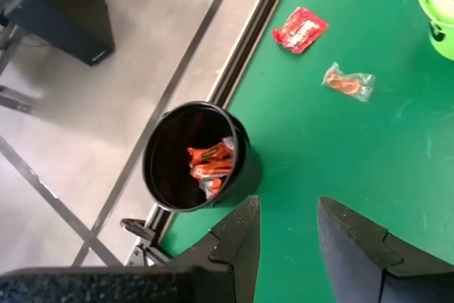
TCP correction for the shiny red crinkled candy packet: 2 inches to the right; 4 inches up
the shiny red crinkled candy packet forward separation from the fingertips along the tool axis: 16 inches
